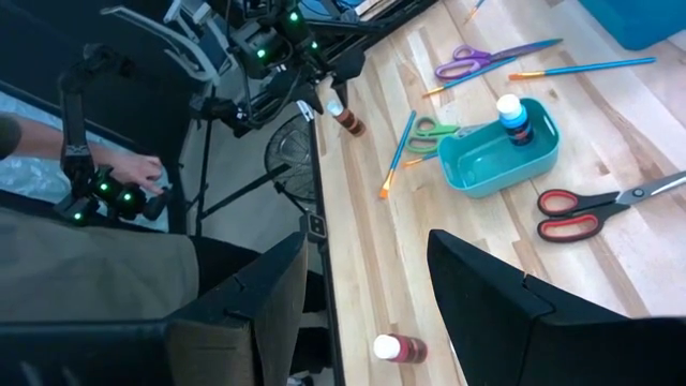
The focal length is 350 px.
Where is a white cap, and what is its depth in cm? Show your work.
Pixel: (387, 343)
Edges: (373, 346), (400, 346)
Size in pixels = 400 - 373 = 27 px
True size ≈ 3.3 cm
Depth = focal length · true size / size in pixels = 350 · 3.3 / 27 = 42.8 cm
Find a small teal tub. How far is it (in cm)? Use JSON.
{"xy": [487, 164], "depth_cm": 54.4}
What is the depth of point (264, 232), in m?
2.123
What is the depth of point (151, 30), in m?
2.232
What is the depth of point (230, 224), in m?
2.366
